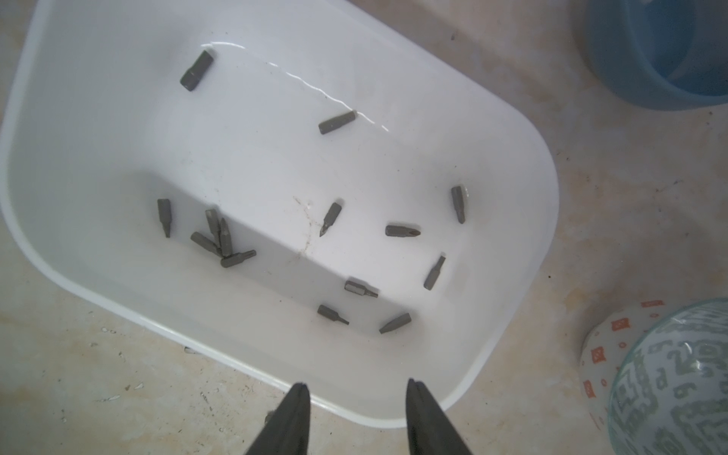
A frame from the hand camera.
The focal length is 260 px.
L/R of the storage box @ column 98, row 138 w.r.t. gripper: Left.
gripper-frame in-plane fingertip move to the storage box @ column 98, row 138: Left by 15.5 centimetres, up by 7.0 centimetres.
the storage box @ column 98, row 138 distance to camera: 14.9 centimetres.
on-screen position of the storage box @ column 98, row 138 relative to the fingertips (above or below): Above.
